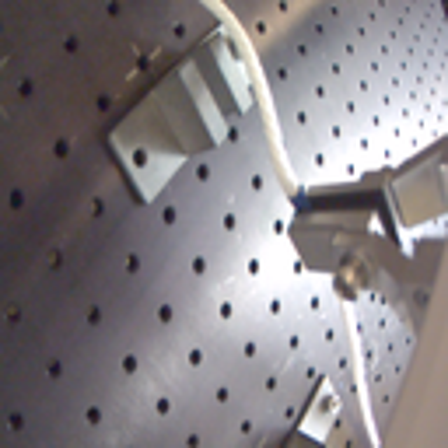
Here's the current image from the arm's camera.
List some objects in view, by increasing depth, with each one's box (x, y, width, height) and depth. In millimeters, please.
silver metal bracket: [108, 28, 144, 175]; 145 mm
silver metal bracket: [284, 378, 59, 70]; 220 mm

